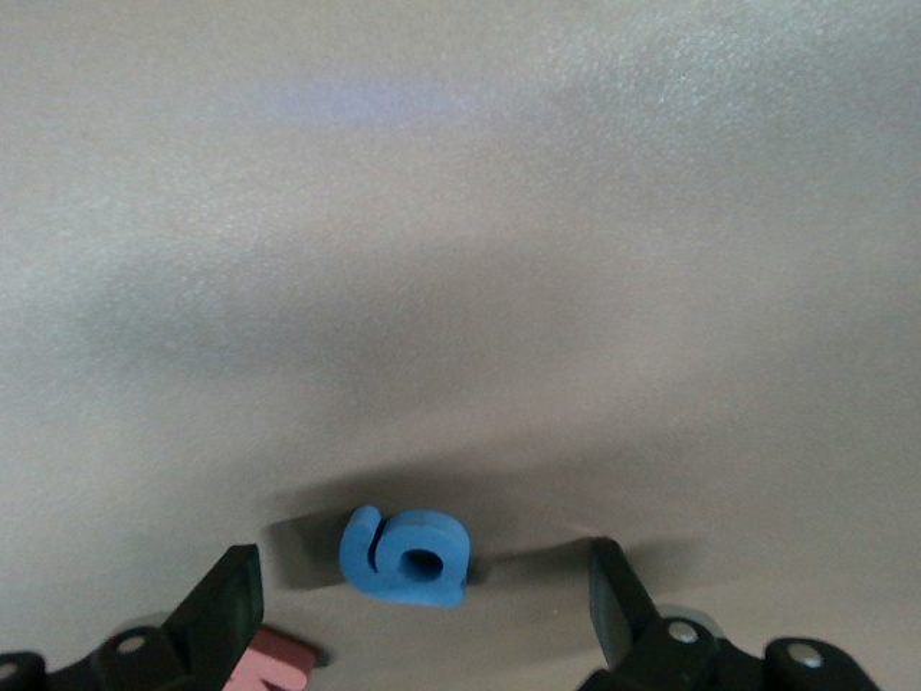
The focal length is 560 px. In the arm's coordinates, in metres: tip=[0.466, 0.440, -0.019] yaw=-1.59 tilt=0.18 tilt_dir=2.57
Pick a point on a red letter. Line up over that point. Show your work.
Red letter: at (274, 661)
Spot straight below the gripper: (426, 550)
Gap right in the picture ≈ -0.041 m
Gap up in the picture ≈ -0.023 m
Picture right, in the arm's axes = (cos(yaw), sin(yaw)) = (cos(-1.59), sin(-1.59)) = (-0.019, -1.000)
Picture up, in the arm's axes = (-sin(yaw), cos(yaw)) = (1.000, -0.019)
Move = gap right × picture right + gap up × picture up = -0.041 × (-0.019, -1.000) + (-0.023) × (1.000, -0.019) = (-0.022, 0.041) m
Target = tip + move = (0.466, 0.440) + (-0.022, 0.041) = (0.444, 0.481) m
Length of the move = √((-0.022)² + 0.041²) = 0.047 m
Lined up already (within 0.02 m)? 0.047 ≥ 0.02, so no
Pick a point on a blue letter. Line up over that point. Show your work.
Blue letter: at (405, 556)
Spot straight below the gripper: (426, 550)
Gap right in the picture ≈ -0.003 m
Gap up in the picture ≈ 0.011 m
Picture right, in the arm's axes = (cos(yaw), sin(yaw)) = (cos(-1.59), sin(-1.59)) = (-0.019, -1.000)
Picture up, in the arm's axes = (-sin(yaw), cos(yaw)) = (1.000, -0.019)
Move = gap right × picture right + gap up × picture up = -0.003 × (-0.019, -1.000) + 0.011 × (1.000, -0.019) = (0.011, 0.003) m
Target = tip + move = (0.466, 0.440) + (0.011, 0.003) = (0.477, 0.443) m
Length of the move = √(0.011² + 0.003²) = 0.011 m
Lined up already (within 0.02 m)? 0.011 < 0.02, so yes
